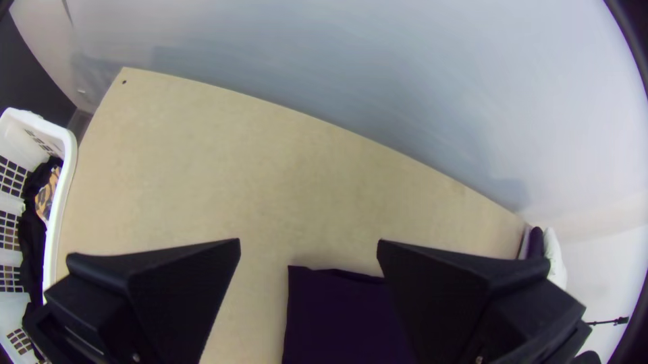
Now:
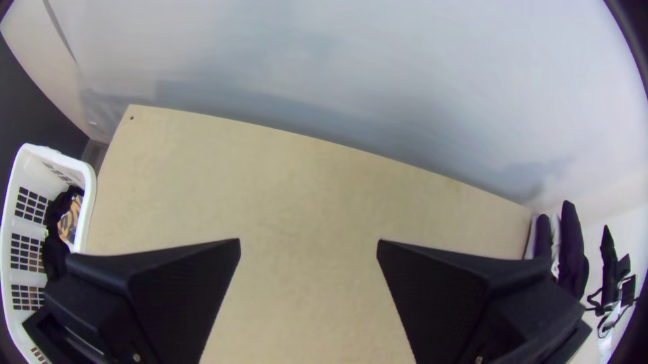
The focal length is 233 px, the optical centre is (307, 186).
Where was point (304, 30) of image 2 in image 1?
[330, 7]
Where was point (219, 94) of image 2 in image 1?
[220, 66]
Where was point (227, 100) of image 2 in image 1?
[228, 73]
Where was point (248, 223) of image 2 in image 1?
[249, 210]
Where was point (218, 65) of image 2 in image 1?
[225, 34]
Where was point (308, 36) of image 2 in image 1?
[332, 14]
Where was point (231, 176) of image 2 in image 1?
[233, 155]
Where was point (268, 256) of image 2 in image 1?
[270, 249]
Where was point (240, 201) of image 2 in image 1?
[242, 185]
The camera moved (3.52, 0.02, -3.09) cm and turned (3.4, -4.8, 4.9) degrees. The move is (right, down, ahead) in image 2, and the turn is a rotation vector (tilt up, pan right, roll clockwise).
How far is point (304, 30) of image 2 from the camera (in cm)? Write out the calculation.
In image 1: (330, 7)
Lens distortion: too large to triangulate
Depth by eye ≈ 28.6 cm
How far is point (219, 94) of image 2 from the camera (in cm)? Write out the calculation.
In image 1: (220, 66)
Lens distortion: too large to triangulate
Depth by eye ≈ 44.4 cm
